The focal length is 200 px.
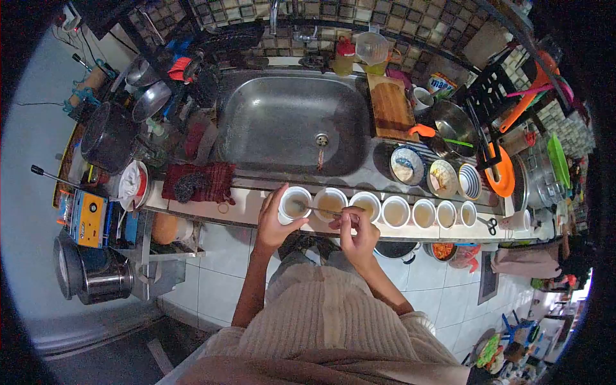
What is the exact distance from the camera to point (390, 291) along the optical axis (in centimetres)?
33.4

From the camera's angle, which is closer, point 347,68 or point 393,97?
point 393,97

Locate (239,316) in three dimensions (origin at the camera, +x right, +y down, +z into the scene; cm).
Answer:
(-12.9, 25.2, 35.2)

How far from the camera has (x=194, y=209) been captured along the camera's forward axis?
491mm

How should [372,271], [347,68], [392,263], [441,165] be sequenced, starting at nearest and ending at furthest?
[372,271]
[441,165]
[347,68]
[392,263]

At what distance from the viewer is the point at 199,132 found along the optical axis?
52.4 cm

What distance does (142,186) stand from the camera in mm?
454

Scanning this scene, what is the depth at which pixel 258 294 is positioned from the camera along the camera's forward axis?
1.196 feet

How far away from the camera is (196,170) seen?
502 mm

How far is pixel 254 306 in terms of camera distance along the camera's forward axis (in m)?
0.36

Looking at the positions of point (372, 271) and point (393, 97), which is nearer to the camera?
point (372, 271)

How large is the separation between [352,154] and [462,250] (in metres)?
1.42

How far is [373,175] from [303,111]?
0.36 meters

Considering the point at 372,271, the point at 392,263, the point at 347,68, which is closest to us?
the point at 372,271

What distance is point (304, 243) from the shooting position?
128.0 centimetres

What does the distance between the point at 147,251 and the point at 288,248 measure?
2.812 feet

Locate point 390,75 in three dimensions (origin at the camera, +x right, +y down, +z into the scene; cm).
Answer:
(32.8, -44.6, 55.6)

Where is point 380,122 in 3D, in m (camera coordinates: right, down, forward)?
(0.220, -0.207, 0.478)

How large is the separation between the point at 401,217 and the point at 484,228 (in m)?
0.42

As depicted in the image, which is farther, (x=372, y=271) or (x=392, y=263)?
(x=392, y=263)

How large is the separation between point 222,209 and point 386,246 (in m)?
1.00

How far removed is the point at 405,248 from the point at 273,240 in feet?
3.54

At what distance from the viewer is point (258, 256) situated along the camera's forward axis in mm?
365
